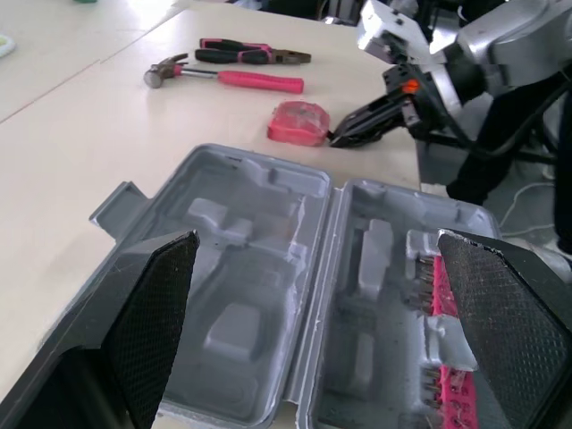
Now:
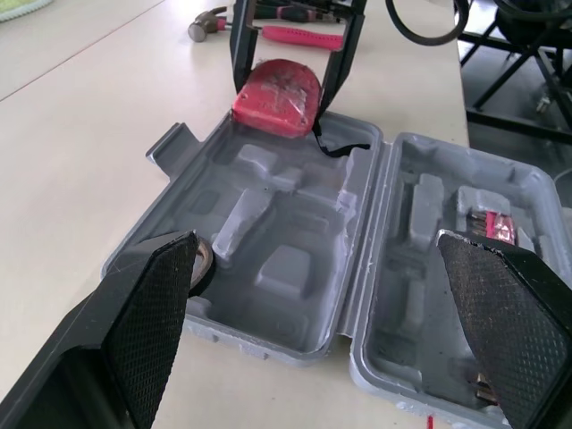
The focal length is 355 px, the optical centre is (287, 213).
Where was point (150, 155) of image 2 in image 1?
[94, 218]
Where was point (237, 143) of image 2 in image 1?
[187, 197]
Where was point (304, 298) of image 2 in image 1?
[253, 359]
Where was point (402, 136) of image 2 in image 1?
[352, 181]
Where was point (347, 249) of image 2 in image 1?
[295, 306]
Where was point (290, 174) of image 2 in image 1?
[240, 227]
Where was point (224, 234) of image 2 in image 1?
hidden
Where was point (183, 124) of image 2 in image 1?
[130, 183]
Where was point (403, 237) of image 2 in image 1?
[353, 287]
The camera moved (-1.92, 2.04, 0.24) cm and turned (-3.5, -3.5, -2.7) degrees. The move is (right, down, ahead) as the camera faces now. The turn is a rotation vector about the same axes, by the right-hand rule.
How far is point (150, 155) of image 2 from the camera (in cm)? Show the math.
In image 1: (94, 218)
Lens distortion: small
Without the rotation = (94, 218) rotated by (3.5, 3.5, 2.7) degrees = (121, 188)
Parallax in y = 188 - 155 = 33 px
Pixels from centre = 188 - 213 = -25 px
Depth = (focal length × move down - pixels from centre × move ahead) / parallax = (355 × 2.04 - (-25) × 0.24) / 33 = (724.2 - (-6)) / 33 = 730.2 / 33 = 22.1 cm
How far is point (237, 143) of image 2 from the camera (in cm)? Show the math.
In image 1: (187, 197)
Lens distortion: small
Without the rotation = (187, 197) rotated by (3.5, 3.5, 2.7) degrees = (211, 171)
Parallax in y = 171 - 143 = 28 px
Pixels from centre = 171 - 213 = -42 px
Depth = (focal length × move down - pixels from centre × move ahead) / parallax = (355 × 2.04 - (-42) × 0.24) / 28 = (724.2 - (-10.08)) / 28 = 734.28 / 28 = 26.2 cm
